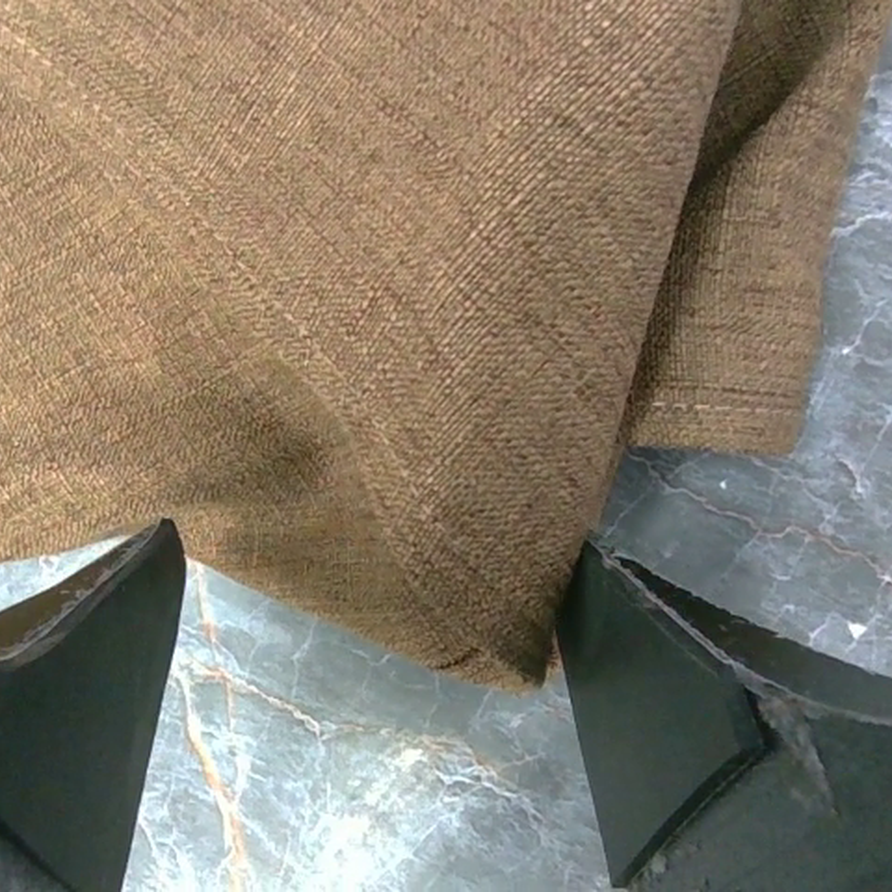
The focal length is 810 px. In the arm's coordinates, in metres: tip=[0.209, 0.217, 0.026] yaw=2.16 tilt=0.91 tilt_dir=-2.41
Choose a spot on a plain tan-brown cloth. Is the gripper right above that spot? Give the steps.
Plain tan-brown cloth: pixel (275, 270)
Spot straight below the gripper: (364, 539)
Offset right in the picture ≈ -0.009 m
Offset up in the picture ≈ 0.046 m
Picture right, in the arm's axes = (cos(yaw), sin(yaw)) = (cos(2.16), sin(2.16)) = (-0.556, 0.831)
Picture up, in the arm's axes = (-sin(yaw), cos(yaw)) = (-0.831, -0.556)
Move = offset right × picture right + offset up × picture up = -0.009 × (-0.556, 0.831) + 0.046 × (-0.831, -0.556) = (-0.033, -0.033) m
Goal = tip + move = (0.209, 0.217) + (-0.033, -0.033) = (0.176, 0.184) m
Length of the move = √((-0.033)² + (-0.033)²) = 0.047 m
Lined up (within 0.02 m)? 0.047 ≥ 0.02, so no
